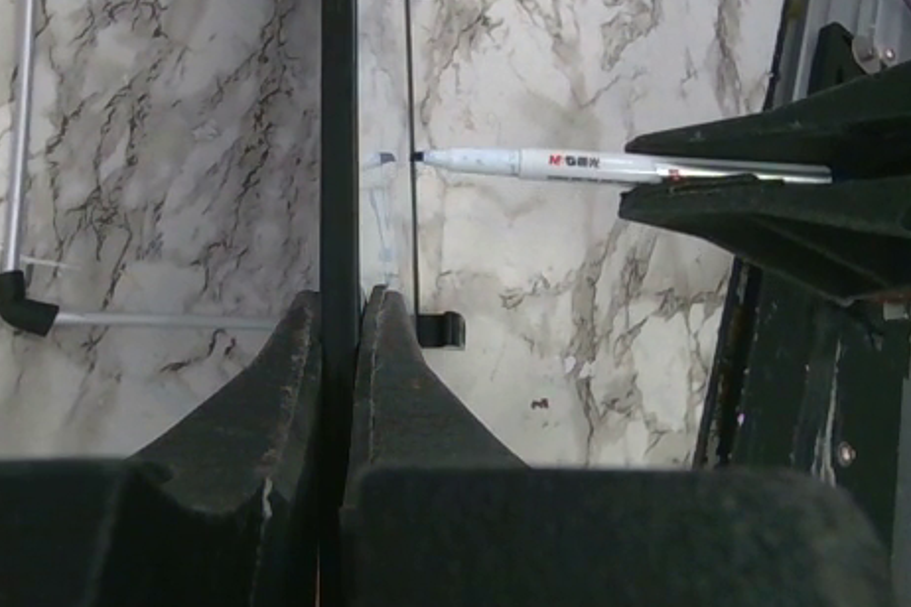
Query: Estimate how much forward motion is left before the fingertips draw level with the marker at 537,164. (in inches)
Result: 4 inches ahead.
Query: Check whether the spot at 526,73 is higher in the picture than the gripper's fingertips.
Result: Yes.
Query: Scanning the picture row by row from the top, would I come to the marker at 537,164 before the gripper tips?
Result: Yes.
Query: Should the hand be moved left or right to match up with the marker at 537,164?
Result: Easy: right.
